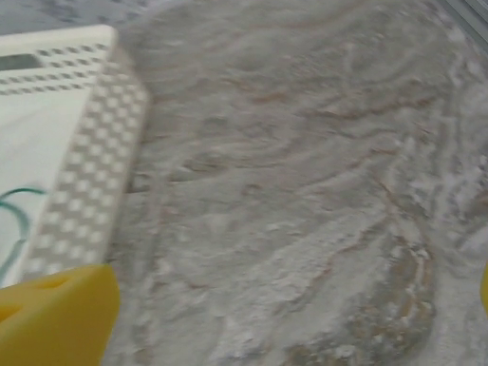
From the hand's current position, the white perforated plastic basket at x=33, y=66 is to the left.
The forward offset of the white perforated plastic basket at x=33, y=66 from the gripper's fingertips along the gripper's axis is 27.2cm.
